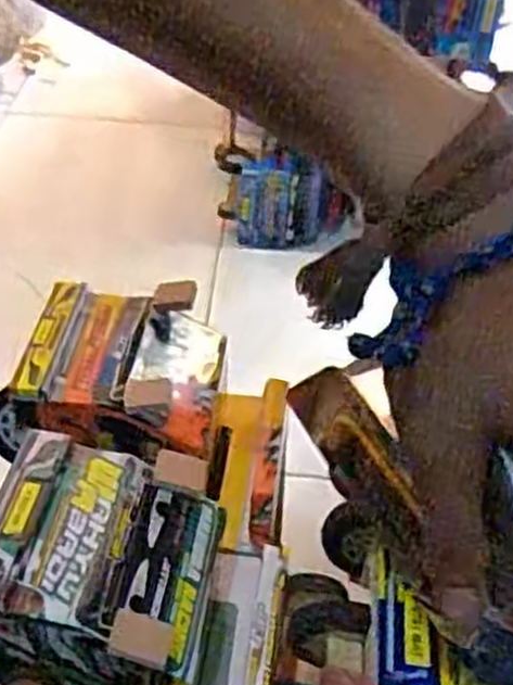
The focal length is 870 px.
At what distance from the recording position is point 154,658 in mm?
335

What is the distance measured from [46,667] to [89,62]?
1313 mm

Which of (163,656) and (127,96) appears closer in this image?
(163,656)

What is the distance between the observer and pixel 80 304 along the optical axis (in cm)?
49.6

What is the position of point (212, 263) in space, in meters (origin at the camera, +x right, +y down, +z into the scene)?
(-0.062, -0.099, 1.151)

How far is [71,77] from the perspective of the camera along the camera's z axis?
1.52m

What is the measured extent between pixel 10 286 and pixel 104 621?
0.91 metres

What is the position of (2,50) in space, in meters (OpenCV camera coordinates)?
(-0.428, -0.479, 1.484)

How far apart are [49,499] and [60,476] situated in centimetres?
1.6

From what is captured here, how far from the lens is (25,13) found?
4.724 feet

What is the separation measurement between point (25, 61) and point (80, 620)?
1.35 meters

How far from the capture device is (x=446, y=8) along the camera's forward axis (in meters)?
1.02

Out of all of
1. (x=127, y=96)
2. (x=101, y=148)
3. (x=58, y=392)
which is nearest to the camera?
(x=58, y=392)

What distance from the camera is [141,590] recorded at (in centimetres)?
35.9

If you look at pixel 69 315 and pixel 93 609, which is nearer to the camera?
pixel 93 609

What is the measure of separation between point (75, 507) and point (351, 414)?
0.423ft

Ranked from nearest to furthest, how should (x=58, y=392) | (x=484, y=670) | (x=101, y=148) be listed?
(x=484, y=670) < (x=58, y=392) < (x=101, y=148)

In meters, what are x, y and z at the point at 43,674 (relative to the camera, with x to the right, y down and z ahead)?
(-0.093, 0.145, 0.357)

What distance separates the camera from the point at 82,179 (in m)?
1.28

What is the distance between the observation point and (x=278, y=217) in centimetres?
111.3

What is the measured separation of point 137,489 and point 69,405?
6.9 cm

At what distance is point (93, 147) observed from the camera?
1.33 m
